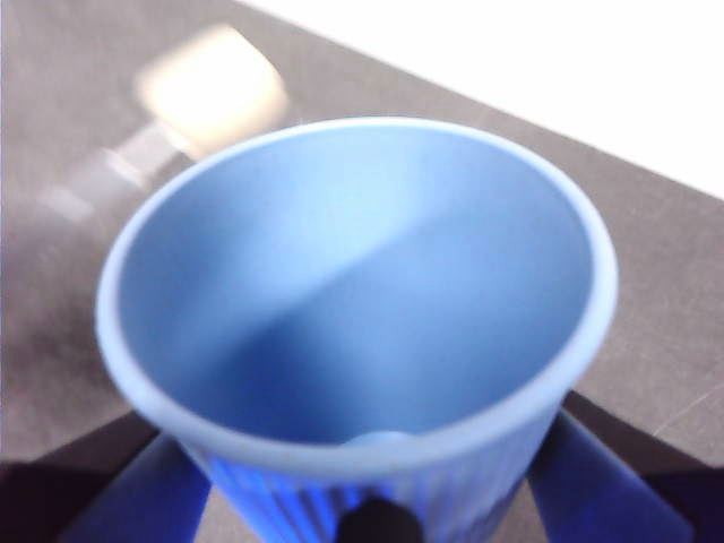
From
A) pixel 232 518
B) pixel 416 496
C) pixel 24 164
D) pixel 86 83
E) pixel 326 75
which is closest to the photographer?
pixel 416 496

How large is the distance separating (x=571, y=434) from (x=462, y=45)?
67.2 cm

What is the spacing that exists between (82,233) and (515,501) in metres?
0.414

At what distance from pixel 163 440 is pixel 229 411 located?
19 millimetres

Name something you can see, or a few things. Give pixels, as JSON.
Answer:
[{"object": "cup brush", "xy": [213, 91]}]

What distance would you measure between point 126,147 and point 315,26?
37.4 cm

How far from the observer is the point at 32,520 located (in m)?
0.061

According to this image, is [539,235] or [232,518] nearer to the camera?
[539,235]

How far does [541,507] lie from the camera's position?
11.2 centimetres

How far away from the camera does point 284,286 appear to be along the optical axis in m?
0.121

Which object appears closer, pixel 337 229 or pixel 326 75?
pixel 337 229

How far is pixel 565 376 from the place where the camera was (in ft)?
0.197

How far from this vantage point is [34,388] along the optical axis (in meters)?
0.351

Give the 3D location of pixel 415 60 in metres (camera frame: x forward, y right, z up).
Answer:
(0.723, 0.063, 0.296)

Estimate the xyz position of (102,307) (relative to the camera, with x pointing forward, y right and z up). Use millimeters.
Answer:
(72, -38, -5)

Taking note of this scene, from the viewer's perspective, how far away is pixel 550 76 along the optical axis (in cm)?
65.4

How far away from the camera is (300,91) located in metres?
0.668

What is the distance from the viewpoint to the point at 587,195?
2.065ft
